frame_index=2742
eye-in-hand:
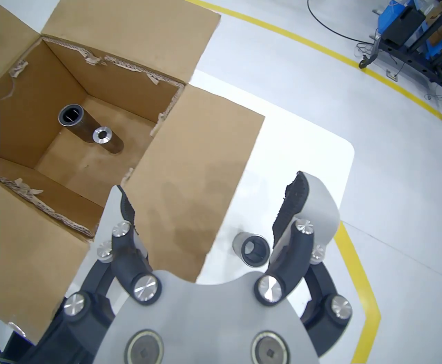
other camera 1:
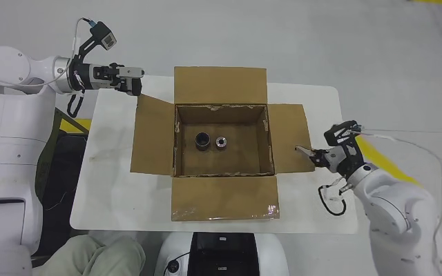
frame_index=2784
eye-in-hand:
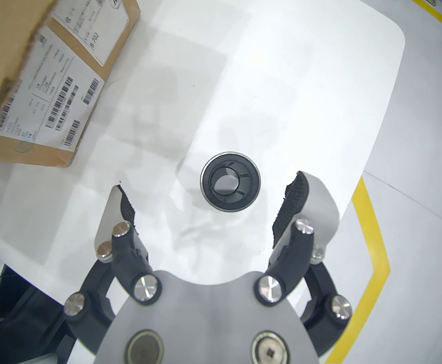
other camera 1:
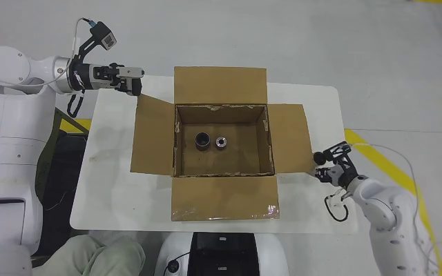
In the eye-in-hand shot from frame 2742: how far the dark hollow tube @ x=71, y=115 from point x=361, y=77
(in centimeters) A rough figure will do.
201 centimetres
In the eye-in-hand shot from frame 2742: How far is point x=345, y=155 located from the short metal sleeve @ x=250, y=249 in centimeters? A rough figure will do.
33 centimetres
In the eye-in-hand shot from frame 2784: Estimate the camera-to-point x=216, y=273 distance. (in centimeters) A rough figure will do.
20 centimetres
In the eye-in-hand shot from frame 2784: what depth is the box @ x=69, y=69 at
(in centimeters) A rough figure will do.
16 centimetres
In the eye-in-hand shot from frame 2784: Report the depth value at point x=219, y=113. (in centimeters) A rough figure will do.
21 centimetres
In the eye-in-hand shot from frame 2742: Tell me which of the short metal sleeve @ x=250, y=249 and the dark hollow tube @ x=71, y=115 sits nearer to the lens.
the short metal sleeve
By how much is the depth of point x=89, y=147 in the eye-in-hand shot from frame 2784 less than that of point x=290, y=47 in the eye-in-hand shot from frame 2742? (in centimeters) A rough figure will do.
118 centimetres
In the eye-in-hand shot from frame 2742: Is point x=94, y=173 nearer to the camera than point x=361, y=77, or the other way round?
point x=94, y=173
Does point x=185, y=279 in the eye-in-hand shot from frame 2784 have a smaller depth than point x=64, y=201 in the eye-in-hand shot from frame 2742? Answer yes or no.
yes
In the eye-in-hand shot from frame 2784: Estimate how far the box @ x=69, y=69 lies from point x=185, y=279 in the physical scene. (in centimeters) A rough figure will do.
27 centimetres
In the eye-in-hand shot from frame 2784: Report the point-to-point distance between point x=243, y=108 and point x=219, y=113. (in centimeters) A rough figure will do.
3 centimetres
